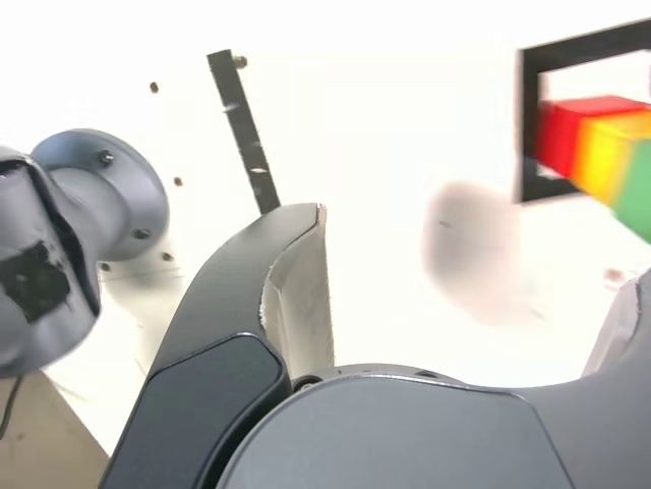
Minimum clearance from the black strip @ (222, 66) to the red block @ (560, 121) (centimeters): 18
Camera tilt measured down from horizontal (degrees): 60
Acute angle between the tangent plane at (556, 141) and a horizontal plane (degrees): 86
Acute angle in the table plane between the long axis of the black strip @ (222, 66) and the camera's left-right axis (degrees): 76
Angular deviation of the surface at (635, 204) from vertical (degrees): 2
